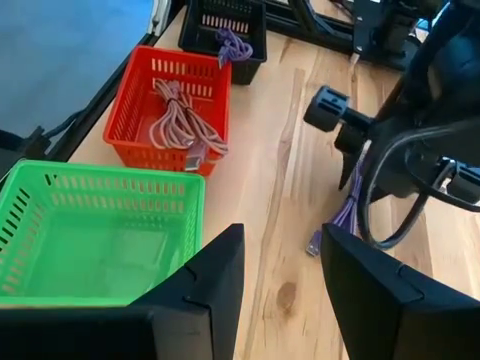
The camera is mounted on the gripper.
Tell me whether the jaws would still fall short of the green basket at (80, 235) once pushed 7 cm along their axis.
Yes
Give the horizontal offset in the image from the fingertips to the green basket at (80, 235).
Left: 6.7 in
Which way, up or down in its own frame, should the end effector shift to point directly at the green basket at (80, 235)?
Down
